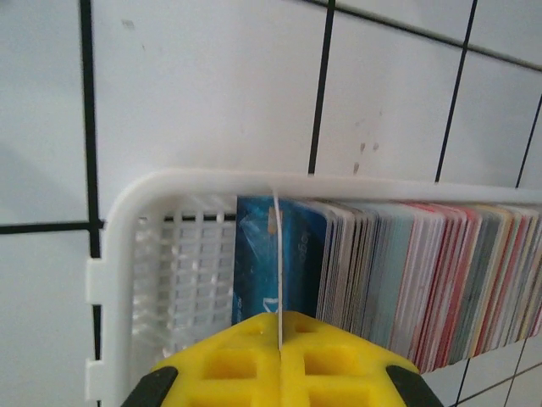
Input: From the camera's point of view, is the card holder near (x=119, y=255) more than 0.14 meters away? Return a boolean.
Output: false
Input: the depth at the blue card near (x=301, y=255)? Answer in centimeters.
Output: 11.7 centimeters
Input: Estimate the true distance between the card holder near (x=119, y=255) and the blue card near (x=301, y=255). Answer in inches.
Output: 2.3 inches
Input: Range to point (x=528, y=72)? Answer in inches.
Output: 9.2 inches
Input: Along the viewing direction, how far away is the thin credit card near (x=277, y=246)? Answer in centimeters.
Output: 11.9 centimeters
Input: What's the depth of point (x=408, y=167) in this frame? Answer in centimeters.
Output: 20.3 centimeters
